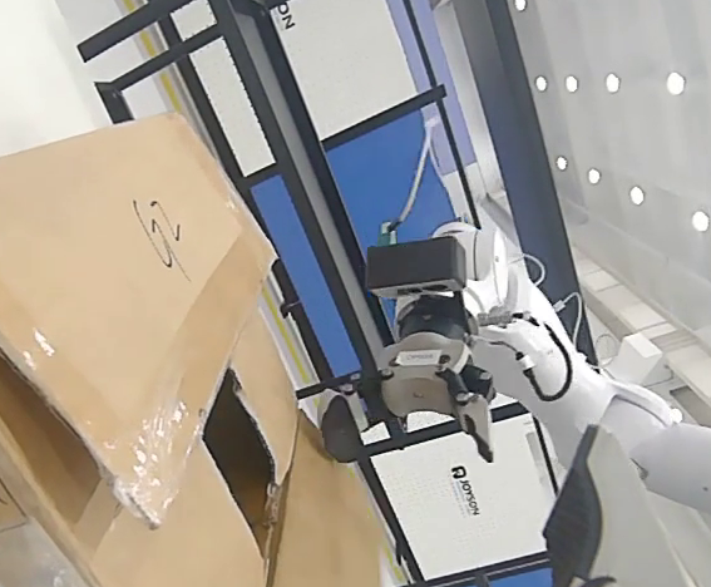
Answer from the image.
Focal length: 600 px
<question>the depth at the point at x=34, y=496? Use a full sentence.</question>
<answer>In this image, the depth of the point at x=34, y=496 is roughly 160 mm.</answer>
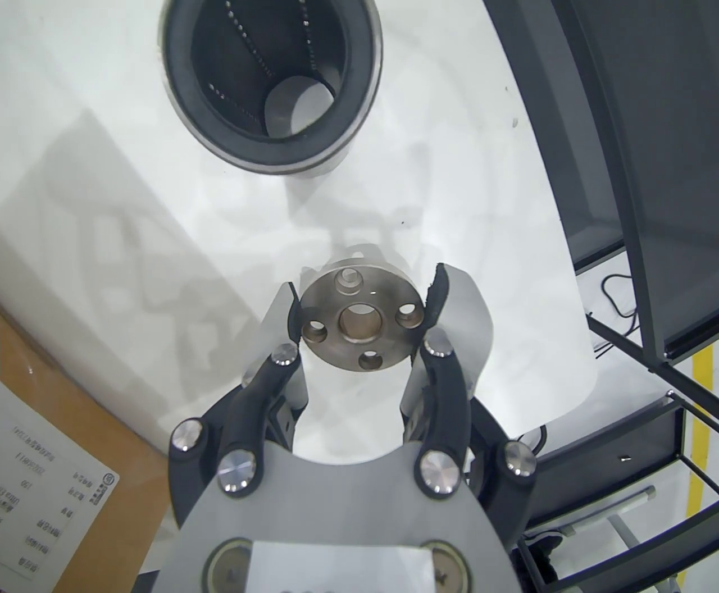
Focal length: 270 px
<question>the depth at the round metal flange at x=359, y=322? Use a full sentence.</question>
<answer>In this image, the depth of the round metal flange at x=359, y=322 is roughly 120 mm.</answer>
